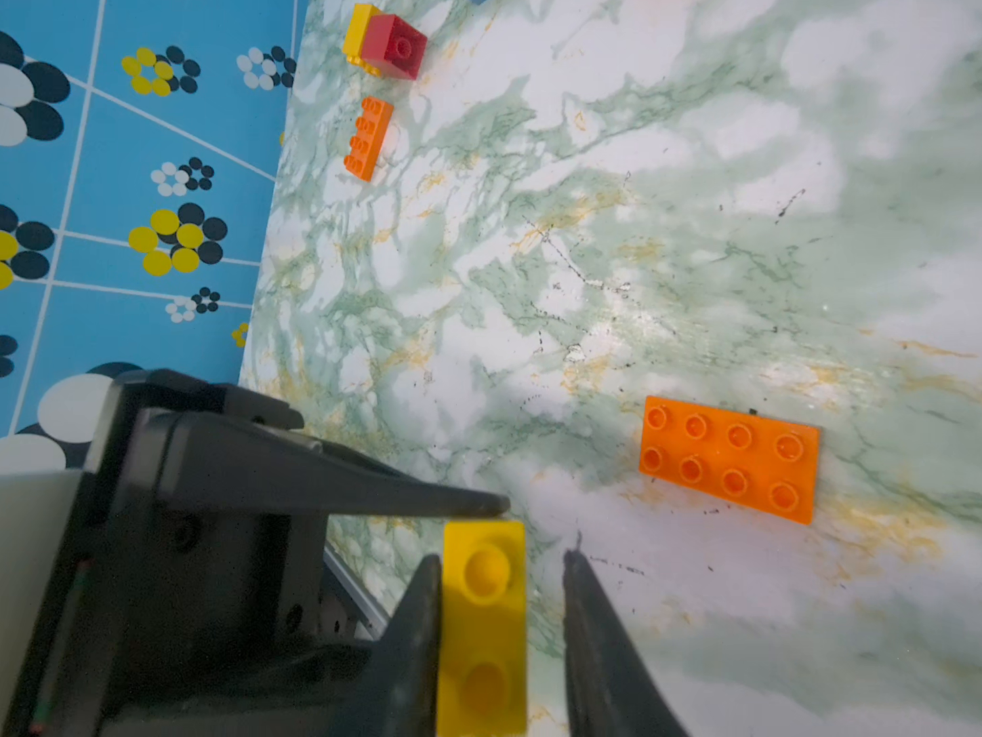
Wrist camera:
Which sits closer to the frame's right border: the orange brick at pixel (747, 458) or the taller yellow two-stud brick at pixel (485, 599)?
Answer:
the orange brick
Sorting objects by depth in ascending order, with depth measured from the camera, which comes last, the taller yellow two-stud brick at pixel (485, 599) or the orange brick at pixel (747, 458)?
Answer:
the orange brick
An arrow in the image starts at the orange brick at pixel (747, 458) and ends at the taller yellow two-stud brick at pixel (485, 599). Ignoring vertical movement, which way does it point, left or right?
Answer:
left
